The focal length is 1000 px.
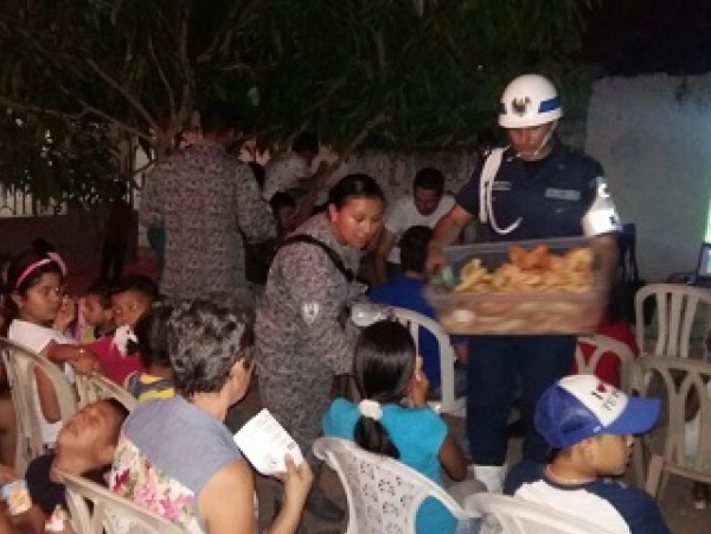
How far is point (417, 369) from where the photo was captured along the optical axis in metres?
2.93

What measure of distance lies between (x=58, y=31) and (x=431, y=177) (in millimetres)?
2483

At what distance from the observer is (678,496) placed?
167 inches

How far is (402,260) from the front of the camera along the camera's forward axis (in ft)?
14.8

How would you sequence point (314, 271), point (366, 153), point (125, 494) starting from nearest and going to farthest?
1. point (125, 494)
2. point (314, 271)
3. point (366, 153)

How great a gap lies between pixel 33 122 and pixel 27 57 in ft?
1.29

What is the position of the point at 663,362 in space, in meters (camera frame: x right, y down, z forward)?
(1.06, 0.33, 3.44)

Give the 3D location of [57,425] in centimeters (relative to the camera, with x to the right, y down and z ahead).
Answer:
(-101, 54, 339)

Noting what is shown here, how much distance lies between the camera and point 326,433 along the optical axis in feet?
9.79

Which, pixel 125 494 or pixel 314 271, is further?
pixel 314 271

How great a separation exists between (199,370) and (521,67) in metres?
2.84

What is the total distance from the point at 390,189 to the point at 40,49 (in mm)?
5419

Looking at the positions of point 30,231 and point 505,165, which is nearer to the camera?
point 505,165

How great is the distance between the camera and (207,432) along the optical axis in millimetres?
2095

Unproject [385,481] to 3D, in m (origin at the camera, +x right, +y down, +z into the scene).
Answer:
(0.08, 0.54, 2.52)

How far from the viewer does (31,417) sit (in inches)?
134

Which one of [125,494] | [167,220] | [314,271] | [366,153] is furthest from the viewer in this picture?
[366,153]

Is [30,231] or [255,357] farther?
[30,231]

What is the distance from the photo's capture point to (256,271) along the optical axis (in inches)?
237

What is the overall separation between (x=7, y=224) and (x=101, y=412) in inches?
294

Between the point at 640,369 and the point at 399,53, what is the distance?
1.65 metres

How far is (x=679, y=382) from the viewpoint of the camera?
3.62 meters

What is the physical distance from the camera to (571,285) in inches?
114
